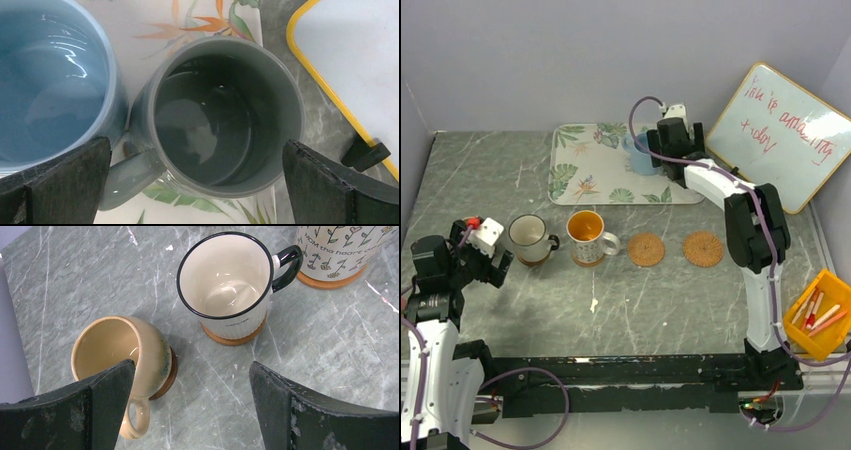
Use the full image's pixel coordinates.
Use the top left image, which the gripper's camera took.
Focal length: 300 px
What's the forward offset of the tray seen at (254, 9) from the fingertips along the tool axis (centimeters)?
About 15.5 centimeters

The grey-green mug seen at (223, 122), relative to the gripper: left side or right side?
Right

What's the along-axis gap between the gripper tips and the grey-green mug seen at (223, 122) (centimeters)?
About 6.6 centimeters

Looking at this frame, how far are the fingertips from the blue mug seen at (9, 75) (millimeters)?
About 141 millimeters

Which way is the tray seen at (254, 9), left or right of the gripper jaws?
Right

